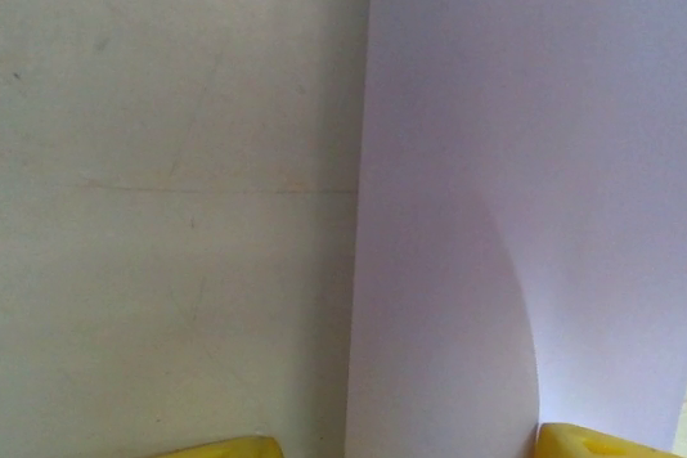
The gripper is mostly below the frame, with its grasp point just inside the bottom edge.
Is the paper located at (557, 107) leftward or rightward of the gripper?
right

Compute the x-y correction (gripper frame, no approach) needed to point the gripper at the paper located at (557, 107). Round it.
right 1in and up 2in

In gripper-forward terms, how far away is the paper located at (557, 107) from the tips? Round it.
roughly 1in

